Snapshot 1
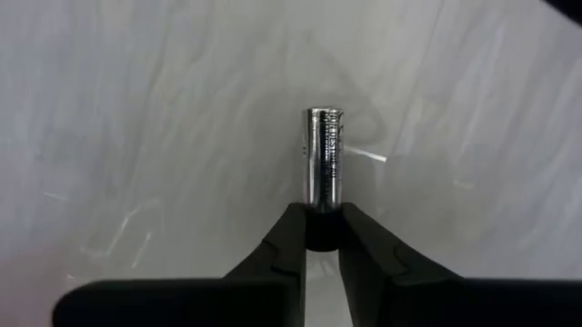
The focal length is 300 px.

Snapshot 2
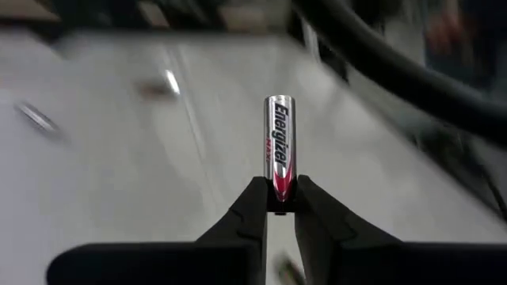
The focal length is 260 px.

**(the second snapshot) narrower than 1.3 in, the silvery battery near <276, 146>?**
yes

